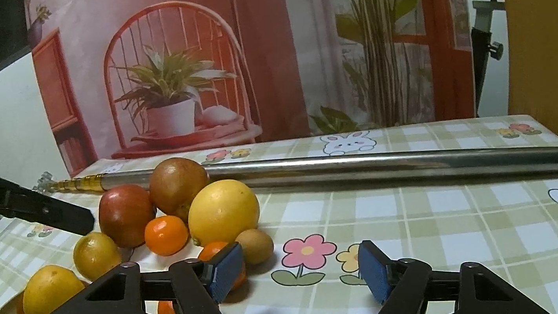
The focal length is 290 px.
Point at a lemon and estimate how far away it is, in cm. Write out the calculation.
Pixel: (225, 209)
Edge pixels: (188, 214), (259, 208)
Size in the image = sqrt((259 - 188)^2 + (214 - 208)^2) = 71 px
Physical size ≈ 5.7 cm
Depth = focal length * physical size / size in the image = 290 * 5.7 / 71 = 23.3 cm
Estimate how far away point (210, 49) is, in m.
0.584
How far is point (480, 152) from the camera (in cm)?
24.4
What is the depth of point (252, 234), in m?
0.208
